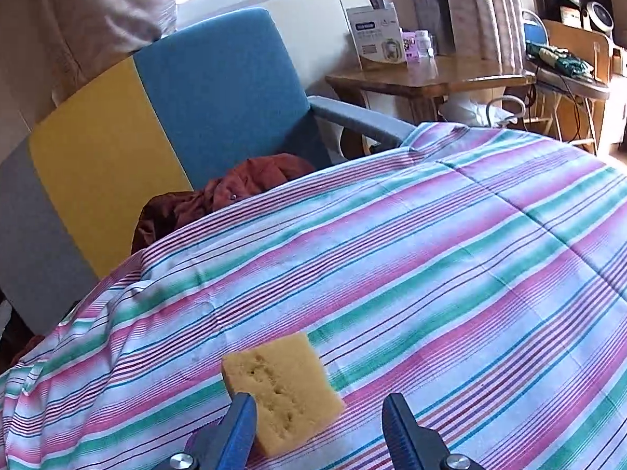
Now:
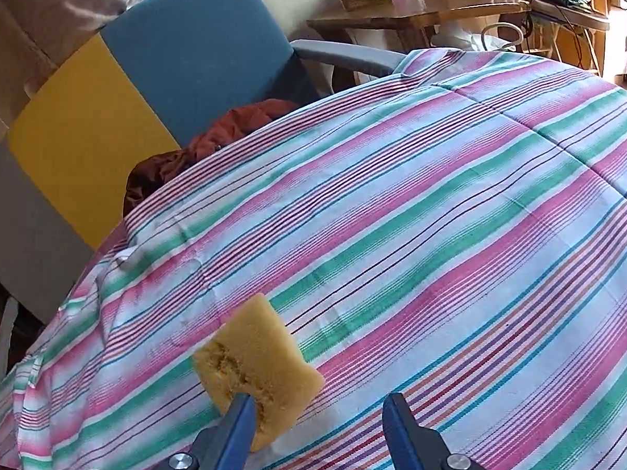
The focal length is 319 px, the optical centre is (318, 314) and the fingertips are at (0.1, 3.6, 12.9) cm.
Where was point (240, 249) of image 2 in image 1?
[252, 299]
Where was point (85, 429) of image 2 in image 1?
[82, 444]
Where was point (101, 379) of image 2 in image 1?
[105, 400]
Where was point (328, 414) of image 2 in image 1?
[325, 451]
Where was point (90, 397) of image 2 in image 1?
[91, 415]
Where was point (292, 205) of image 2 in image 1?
[302, 265]
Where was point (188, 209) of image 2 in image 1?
[204, 255]
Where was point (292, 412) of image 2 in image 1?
[293, 445]
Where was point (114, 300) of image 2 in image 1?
[124, 327]
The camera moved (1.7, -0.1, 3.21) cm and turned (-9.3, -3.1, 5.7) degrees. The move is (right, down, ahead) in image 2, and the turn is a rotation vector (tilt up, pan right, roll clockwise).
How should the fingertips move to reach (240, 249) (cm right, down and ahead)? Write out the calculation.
Match in image 1: (252, 299)
Lens distortion: too large to triangulate
Estimated depth: about 26.0 cm
Right of the camera: about -6.6 cm
Down from the camera: about -5.5 cm
From the fingertips = (right, down, depth) - fingertips = (-6.6, -5.5, 26.0) - (0.1, 3.6, 12.9) = (-6.7, -9.1, 13.1) cm
Between the fingers? no
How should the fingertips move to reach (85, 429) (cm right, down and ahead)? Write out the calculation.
Match in image 1: (82, 444)
Lens distortion: too large to triangulate
Estimated depth: about 22.6 cm
Right of the camera: about -21.9 cm
Down from the camera: about 10.9 cm
From the fingertips = (right, down, depth) - fingertips = (-21.9, 10.9, 22.6) - (0.1, 3.6, 12.9) = (-22.0, 7.3, 9.7) cm
Between the fingers? no
